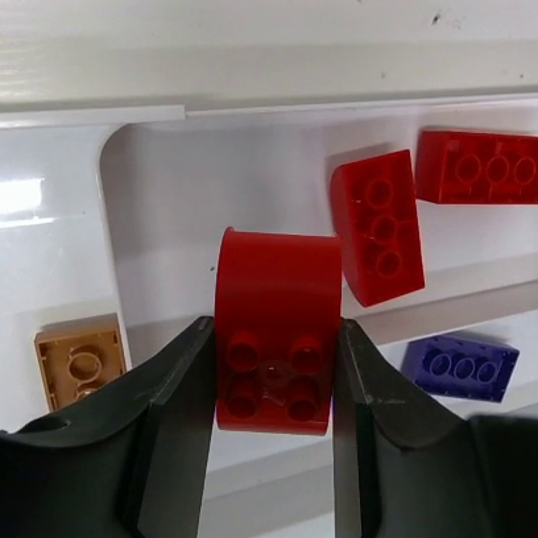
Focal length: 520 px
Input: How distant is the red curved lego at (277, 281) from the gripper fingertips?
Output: 2.0 centimeters
